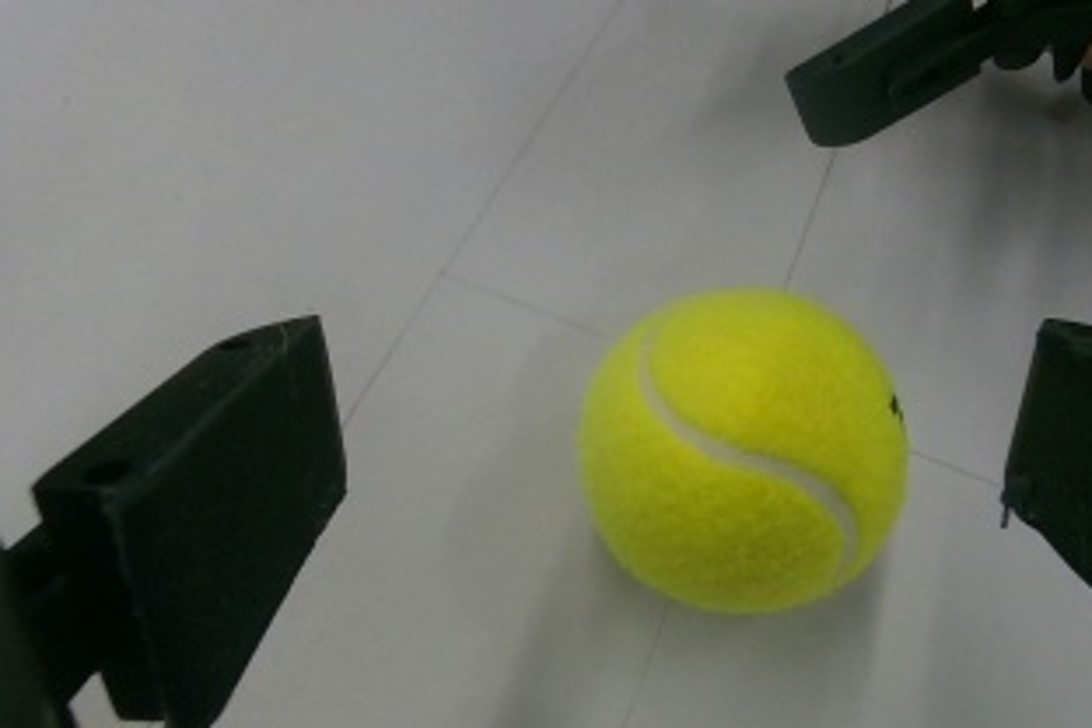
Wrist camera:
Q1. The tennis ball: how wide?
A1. 6.1 centimetres

